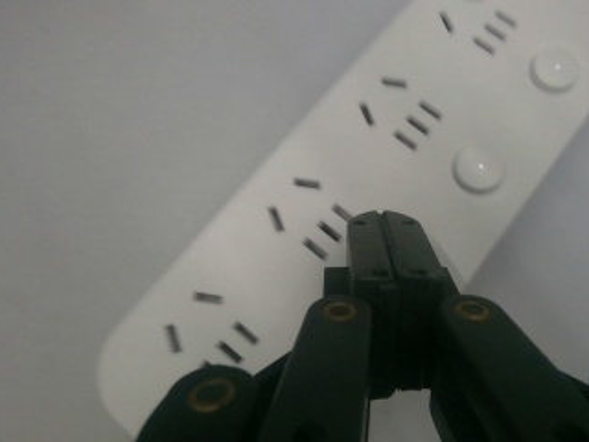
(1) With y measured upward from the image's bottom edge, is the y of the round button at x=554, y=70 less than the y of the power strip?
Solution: no
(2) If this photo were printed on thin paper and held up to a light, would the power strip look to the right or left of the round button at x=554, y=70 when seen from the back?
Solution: right
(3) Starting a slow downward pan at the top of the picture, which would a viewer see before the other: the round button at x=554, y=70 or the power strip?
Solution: the round button
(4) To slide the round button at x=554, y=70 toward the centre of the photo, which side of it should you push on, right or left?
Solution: right
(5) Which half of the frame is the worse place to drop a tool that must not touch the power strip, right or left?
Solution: right
